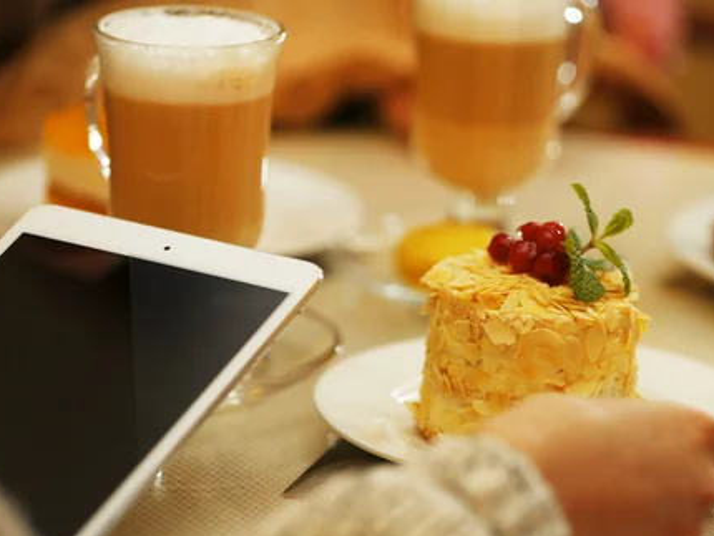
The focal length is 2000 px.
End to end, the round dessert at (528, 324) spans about 3.8in.
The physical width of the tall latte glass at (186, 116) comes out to 3.0in.
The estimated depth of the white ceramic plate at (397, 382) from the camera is 32.2in.
